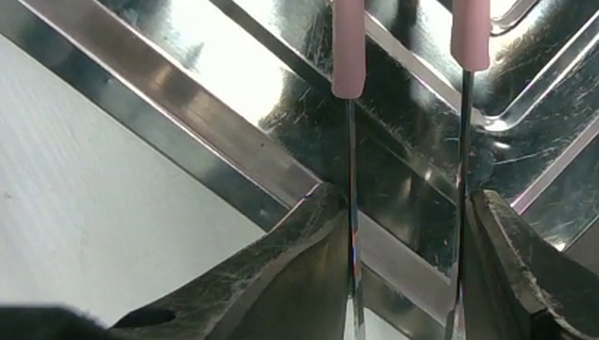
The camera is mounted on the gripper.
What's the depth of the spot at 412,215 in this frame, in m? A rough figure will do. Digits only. 0.20
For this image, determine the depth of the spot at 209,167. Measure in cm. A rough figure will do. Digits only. 20
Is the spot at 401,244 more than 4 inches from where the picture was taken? Yep
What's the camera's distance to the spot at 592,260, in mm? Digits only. 196
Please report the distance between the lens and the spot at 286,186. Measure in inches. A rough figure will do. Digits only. 8
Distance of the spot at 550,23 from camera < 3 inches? Nope
